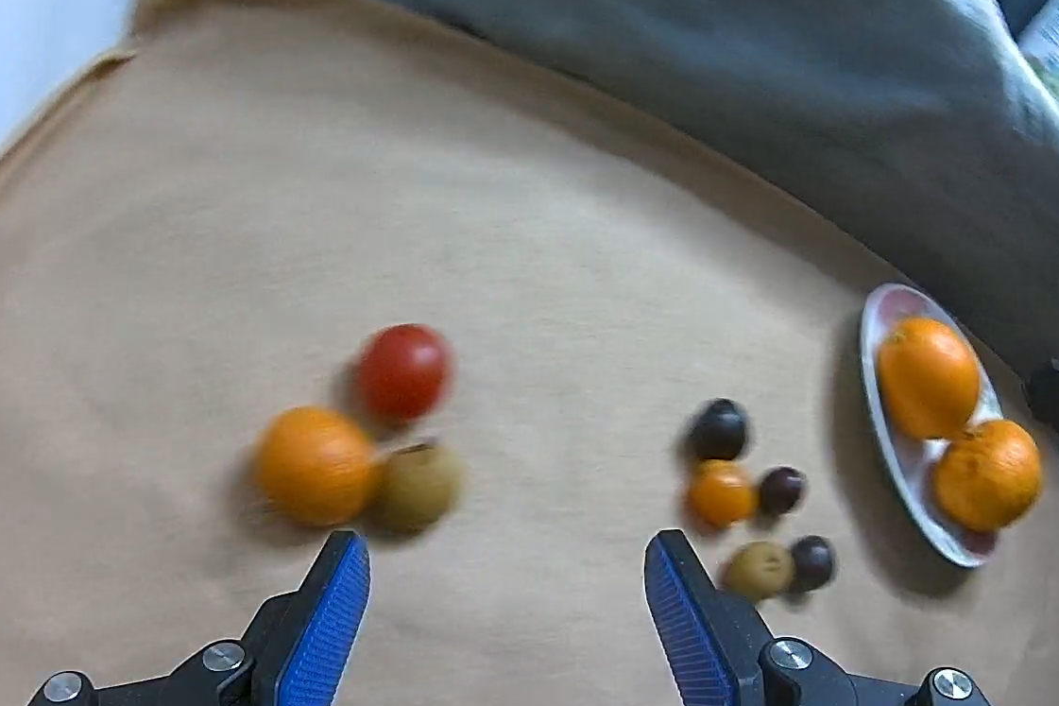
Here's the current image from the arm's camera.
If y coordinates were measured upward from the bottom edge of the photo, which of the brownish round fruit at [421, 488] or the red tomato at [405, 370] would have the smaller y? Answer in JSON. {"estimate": "the brownish round fruit"}
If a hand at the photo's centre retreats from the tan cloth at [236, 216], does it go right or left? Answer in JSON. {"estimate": "right"}
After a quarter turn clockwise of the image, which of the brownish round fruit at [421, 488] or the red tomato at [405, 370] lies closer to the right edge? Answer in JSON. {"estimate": "the red tomato"}
